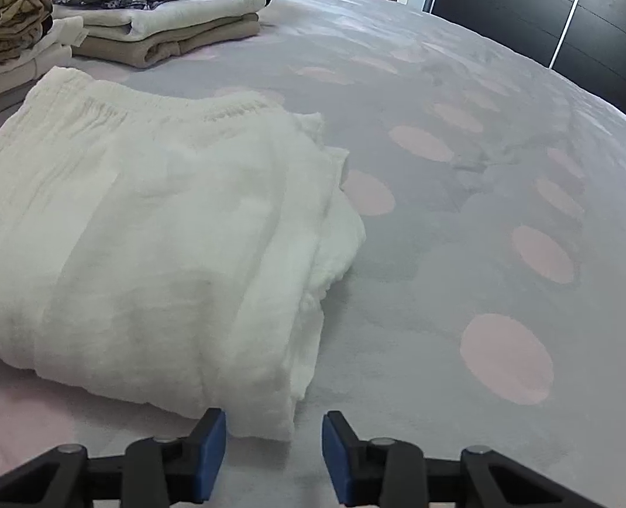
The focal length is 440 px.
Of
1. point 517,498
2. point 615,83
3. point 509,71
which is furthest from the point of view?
point 615,83

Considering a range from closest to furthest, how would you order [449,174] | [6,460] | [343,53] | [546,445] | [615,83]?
[6,460]
[546,445]
[449,174]
[343,53]
[615,83]

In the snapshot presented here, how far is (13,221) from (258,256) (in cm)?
13.2

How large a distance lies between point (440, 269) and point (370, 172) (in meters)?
0.120

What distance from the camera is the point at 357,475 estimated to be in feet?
0.278

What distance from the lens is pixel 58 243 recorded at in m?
0.176

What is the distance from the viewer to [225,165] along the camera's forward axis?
20.5 centimetres

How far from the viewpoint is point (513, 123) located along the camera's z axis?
0.615 m

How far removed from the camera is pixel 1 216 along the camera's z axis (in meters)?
0.188

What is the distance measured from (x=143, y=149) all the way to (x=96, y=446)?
15.6cm

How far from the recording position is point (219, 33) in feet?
1.898

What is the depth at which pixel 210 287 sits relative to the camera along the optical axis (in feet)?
0.534

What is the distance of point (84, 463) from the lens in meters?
0.073

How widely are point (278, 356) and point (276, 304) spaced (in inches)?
0.82

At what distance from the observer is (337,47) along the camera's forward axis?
0.682 metres

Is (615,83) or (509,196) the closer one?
(509,196)

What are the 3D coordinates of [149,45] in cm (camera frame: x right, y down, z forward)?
(-19.0, -26.0, 46.2)

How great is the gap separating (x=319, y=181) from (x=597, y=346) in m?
0.253

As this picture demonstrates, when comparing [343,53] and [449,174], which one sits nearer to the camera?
[449,174]

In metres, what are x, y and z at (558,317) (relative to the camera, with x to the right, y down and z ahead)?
(0.191, 0.043, 0.297)

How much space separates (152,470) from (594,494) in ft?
0.834

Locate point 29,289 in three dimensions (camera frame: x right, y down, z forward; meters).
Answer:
(-0.122, 0.012, 0.159)
